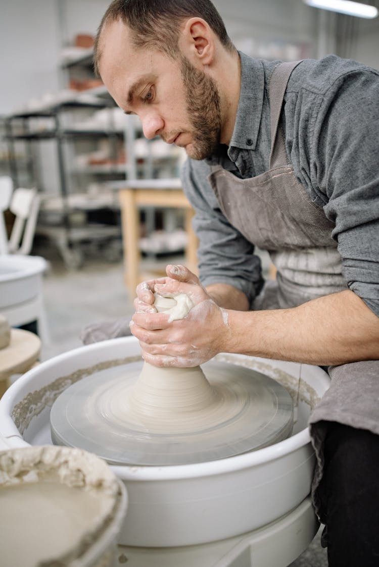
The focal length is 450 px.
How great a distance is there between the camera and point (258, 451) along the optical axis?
2.33 ft

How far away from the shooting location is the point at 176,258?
204 inches

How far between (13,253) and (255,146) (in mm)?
2737

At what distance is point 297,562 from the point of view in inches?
44.6

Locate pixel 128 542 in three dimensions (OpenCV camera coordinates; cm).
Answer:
(-10, 41, 72)

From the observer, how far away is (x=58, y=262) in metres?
5.38

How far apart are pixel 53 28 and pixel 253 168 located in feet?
20.9

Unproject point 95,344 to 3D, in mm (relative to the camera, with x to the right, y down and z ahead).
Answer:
(-249, 160, 1198)

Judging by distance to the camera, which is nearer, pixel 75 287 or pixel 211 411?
pixel 211 411

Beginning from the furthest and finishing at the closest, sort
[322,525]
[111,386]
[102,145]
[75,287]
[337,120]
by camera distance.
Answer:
[102,145], [75,287], [322,525], [111,386], [337,120]

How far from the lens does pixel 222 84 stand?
1020 mm

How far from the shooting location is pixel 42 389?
1069 millimetres

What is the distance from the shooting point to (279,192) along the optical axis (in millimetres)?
1015

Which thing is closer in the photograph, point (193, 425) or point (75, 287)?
point (193, 425)

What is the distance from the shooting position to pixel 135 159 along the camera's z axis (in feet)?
15.1

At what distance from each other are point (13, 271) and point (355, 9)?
5.73 metres

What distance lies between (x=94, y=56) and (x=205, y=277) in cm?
66

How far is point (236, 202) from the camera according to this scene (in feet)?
3.79

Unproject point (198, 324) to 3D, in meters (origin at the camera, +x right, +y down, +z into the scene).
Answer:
(0.02, 0.08, 0.89)

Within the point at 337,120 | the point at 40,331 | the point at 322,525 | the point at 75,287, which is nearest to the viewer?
the point at 337,120

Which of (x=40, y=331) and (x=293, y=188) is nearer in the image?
(x=293, y=188)

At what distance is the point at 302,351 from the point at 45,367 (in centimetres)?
60

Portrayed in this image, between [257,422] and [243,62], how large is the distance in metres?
0.79
